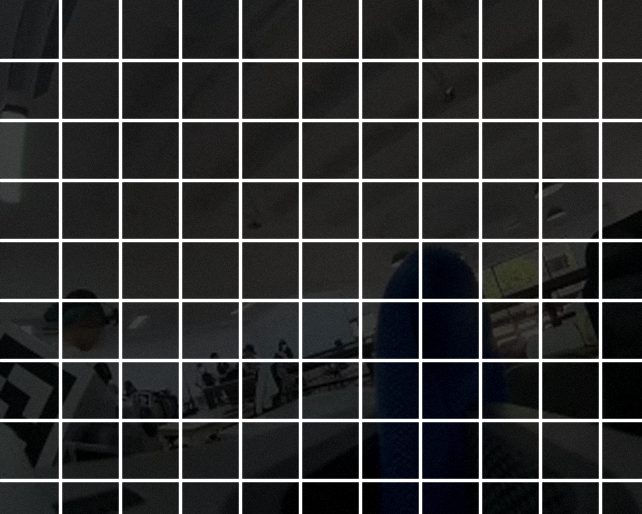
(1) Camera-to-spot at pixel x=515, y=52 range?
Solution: 9.7 feet
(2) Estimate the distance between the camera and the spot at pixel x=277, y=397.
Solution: 8.8 feet
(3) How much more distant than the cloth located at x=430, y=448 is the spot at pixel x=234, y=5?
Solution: 6.3 feet
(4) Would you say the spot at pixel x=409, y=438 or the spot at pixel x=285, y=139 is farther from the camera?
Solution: the spot at pixel x=285, y=139
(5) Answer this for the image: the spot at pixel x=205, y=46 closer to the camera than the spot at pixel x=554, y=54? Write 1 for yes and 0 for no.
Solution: 1
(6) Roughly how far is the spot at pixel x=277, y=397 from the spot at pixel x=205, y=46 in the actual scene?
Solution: 9.4 feet
